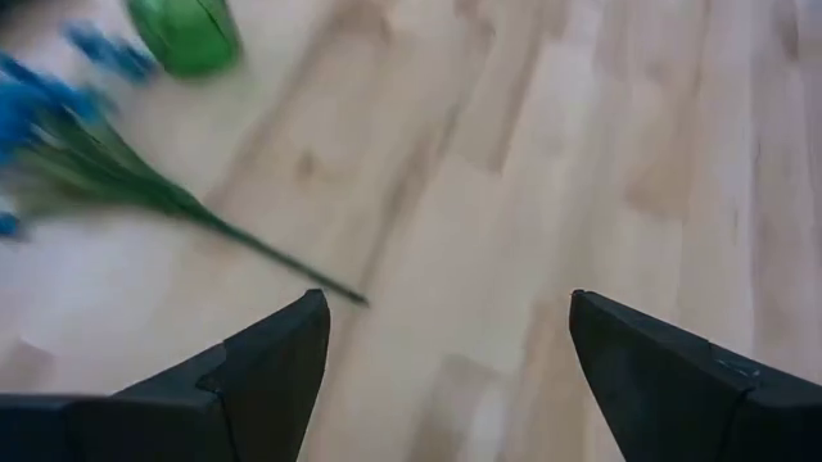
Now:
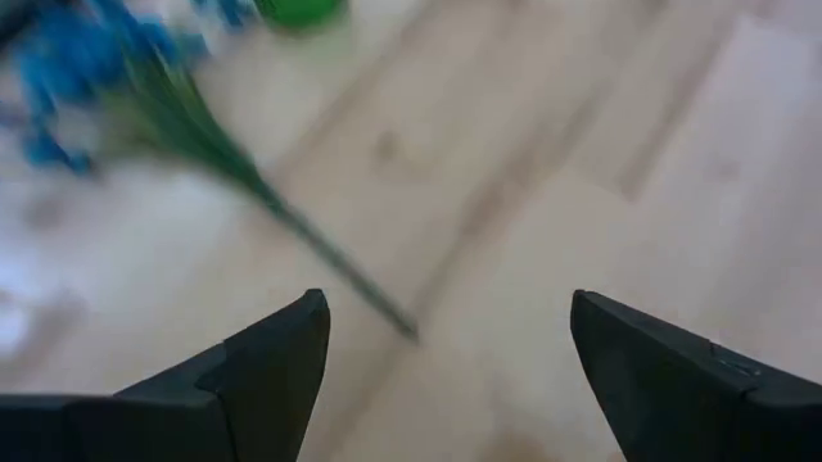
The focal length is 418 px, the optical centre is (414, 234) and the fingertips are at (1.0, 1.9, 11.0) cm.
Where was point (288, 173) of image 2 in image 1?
[223, 200]
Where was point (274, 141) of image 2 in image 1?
[204, 174]
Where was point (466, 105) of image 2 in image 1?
[364, 123]
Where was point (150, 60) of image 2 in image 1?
[63, 117]
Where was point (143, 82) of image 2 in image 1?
[61, 138]
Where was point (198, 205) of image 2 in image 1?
[144, 241]
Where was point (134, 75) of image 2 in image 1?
[50, 132]
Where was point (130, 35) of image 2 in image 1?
[41, 92]
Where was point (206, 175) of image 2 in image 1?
[145, 213]
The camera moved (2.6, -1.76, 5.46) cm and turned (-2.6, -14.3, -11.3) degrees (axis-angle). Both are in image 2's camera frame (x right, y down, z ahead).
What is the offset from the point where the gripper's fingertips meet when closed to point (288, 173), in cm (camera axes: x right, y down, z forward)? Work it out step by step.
Match in image 1: (223, 200)
Lens distortion: small
Without the rotation = (223, 200) rotated by (2.6, 14.3, 11.3) degrees = (348, 160)
Disparity in x = 348 − 288 = 60 px
Pixels from centre = 348 − 414 = -66 px
Depth = (focal length × move right − pixels from centre × move ahead) / disparity = (418 × 2.6 − (-66) × 5.46) / 60 = (1086.8 − (-360.36)) / 60 = 1447.16 / 60 = 24.1 cm
Right of the camera = (x − centre x) × depth / focal length = (288 − 414) × 24.1 / 418 = -7.3 cm
Down from the camera = (y − centre y) × depth / focal length = (173 − 234) × 24.1 / 418 = -3.5 cm
Offset = (right, down, depth) − fingertips = (-7.3, -3.5, 24.1) − (1.0, 1.9, 11.0) = (-8.3, -5.4, 13.1) cm
Is that point where the fingertips would close? no
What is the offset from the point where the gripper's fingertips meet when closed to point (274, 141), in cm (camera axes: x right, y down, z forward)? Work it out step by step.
Match in image 1: (204, 174)
Lens distortion: small
Without the rotation = (204, 174) rotated by (2.6, 14.3, 11.3) degrees = (336, 133)
Disparity in x = 336 − 274 = 62 px
Pixels from centre = 336 − 414 = -78 px
Depth = (focal length × move right − pixels from centre × move ahead) / disparity = (418 × 2.6 − (-78) × 5.46) / 62 = (1086.8 − (-425.88)) / 62 = 1512.68 / 62 = 24.4 cm
Right of the camera = (x − centre x) × depth / focal length = (274 − 414) × 24.4 / 418 = -8.2 cm
Down from the camera = (y − centre y) × depth / focal length = (141 − 234) × 24.4 / 418 = -5.4 cm
Offset = (right, down, depth) − fingertips = (-8.2, -5.4, 24.4) − (1.0, 1.9, 11.0) = (-9.2, -7.3, 13.4) cm
Is that point where the fingertips would close? no
